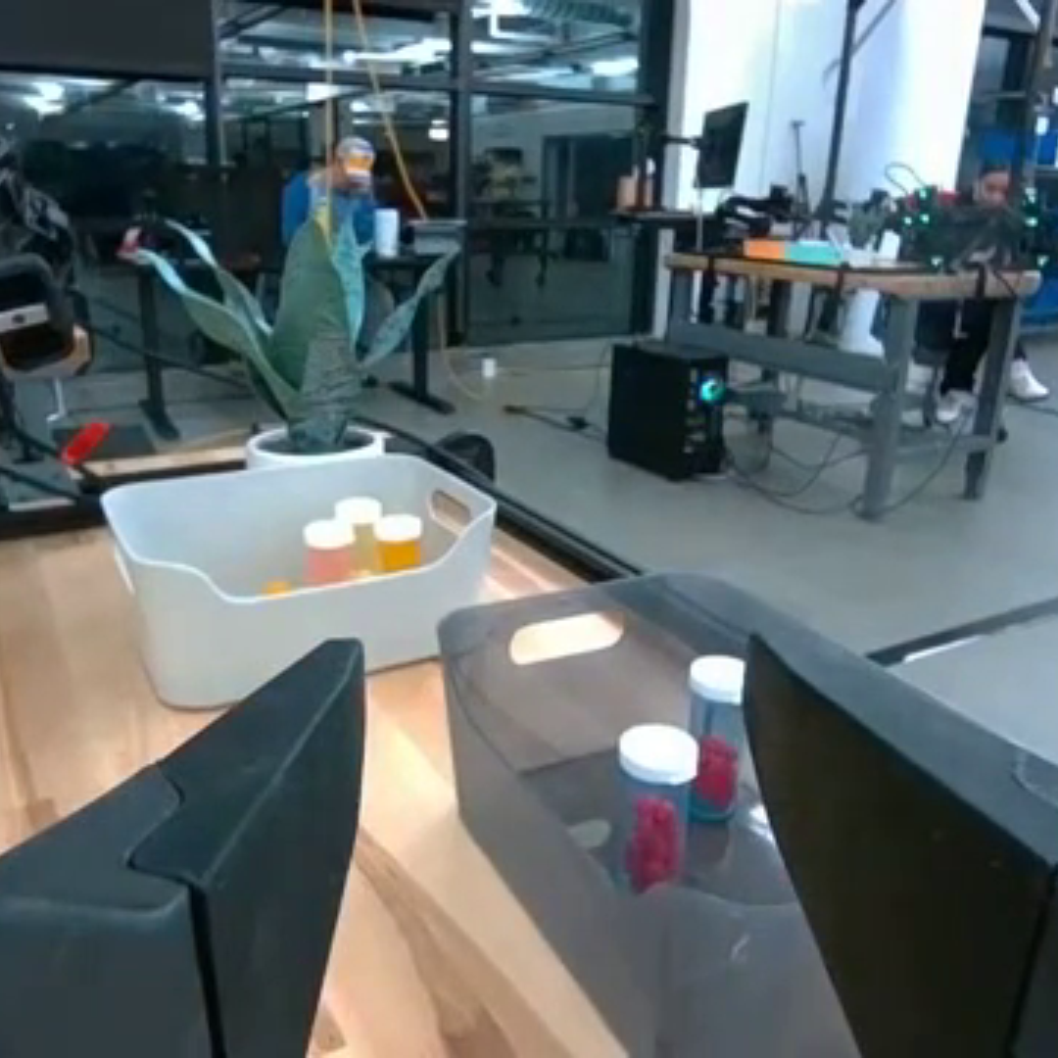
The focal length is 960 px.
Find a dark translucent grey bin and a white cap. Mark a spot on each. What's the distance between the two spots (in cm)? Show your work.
Dark translucent grey bin: at (689, 956), depth ≈ 24.7 cm
White cap: at (656, 747), depth ≈ 31.8 cm
Gap in the image plane ≈ 3.8 cm
Depth gap = 31.8 − 24.7 = 7.1 cm
Distance = √(gap in the image plane² + depth gap²) = √(3.8² + 7.1²) = 8.1 cm
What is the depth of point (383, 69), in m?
4.54
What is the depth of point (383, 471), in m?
0.61
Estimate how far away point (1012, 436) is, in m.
4.29
